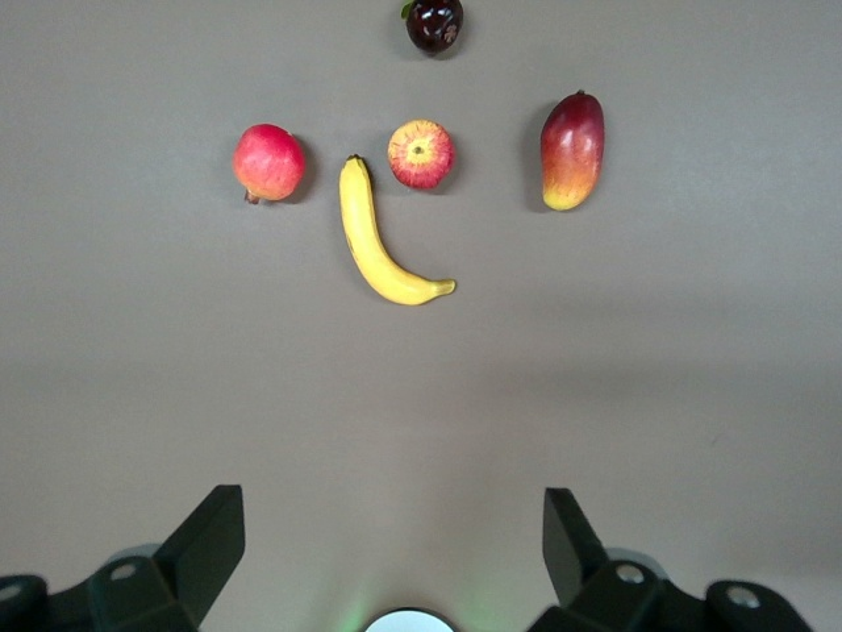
1. is there an apple here
Yes or no?
Yes
2. By how much, and which way, is the banana at 372,237 off to the side of the gripper?
5.0 centimetres to the left
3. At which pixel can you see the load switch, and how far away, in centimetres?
I don't see any load switch in this image.
